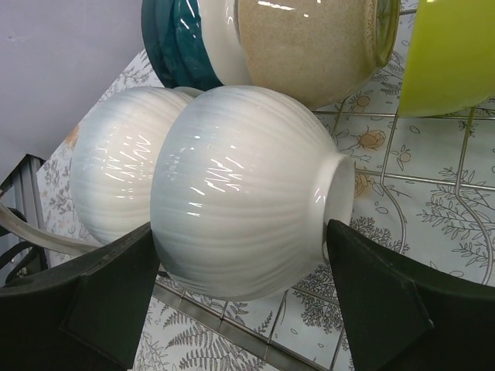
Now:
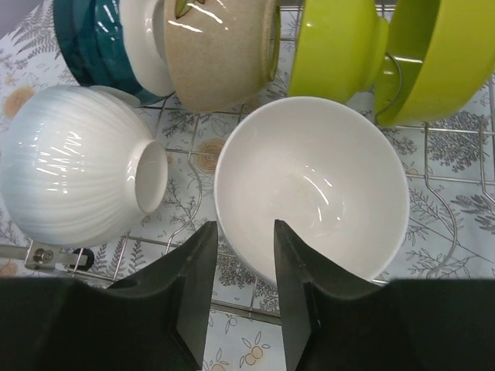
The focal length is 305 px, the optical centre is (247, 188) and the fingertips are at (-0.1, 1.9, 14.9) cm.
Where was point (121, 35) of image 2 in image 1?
[200, 28]
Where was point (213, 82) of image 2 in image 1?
[297, 71]
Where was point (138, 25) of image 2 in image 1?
[217, 14]
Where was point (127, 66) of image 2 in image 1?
[207, 63]
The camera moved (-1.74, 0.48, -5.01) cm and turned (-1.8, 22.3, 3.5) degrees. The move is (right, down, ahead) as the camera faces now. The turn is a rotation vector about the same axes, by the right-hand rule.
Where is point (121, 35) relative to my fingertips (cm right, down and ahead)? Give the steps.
In image 1: (200, 28)
Lens distortion: small
With the camera's turn undone = (200, 28) rotated by (1.8, -22.3, -3.5) degrees = (48, -4)
Shift in x = 48 - 121 = -73 px
Pixels from centre = 48 - 247 = -199 px
Depth = (focal length * move right - pixels from centre * move ahead) / shift = (305 * (-1.74) - (-199) * (-5.01)) / (-73) = (-530.7 - 996.99) / (-73) = -1527.69 / (-73) = 20.9 cm
Right of the camera ~ -8.8 cm
Down from the camera ~ -10.6 cm
From the fingertips = (right, down, depth) - fingertips = (-8.8, -10.6, 20.9) - (-0.1, 1.9, 14.9) = (-8.7, -12.5, 6.0) cm
Between the fingers? no
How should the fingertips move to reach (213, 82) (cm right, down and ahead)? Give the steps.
In image 1: (297, 71)
Lens distortion: small
With the camera's turn undone = (297, 71) rotated by (1.8, -22.3, -3.5) degrees = (169, 58)
Shift in x = 169 - 213 = -44 px
Pixels from centre = 169 - 247 = -78 px
Depth = (focal length * move right - pixels from centre * move ahead) / shift = (305 * (-1.74) - (-78) * (-5.01)) / (-44) = (-530.7 - 390.78) / (-44) = -921.48 / (-44) = 20.9 cm
Right of the camera = (x - centre x) * depth / focal length = (213 - 247) * 20.9 / 305 = -2.3 cm
Down from the camera = (y - centre y) * depth / focal length = (82 - 188) * 20.9 / 305 = -7.3 cm
From the fingertips = (right, down, depth) - fingertips = (-2.3, -7.3, 20.9) - (-0.1, 1.9, 14.9) = (-2.2, -9.2, 6.0) cm
Between the fingers? no
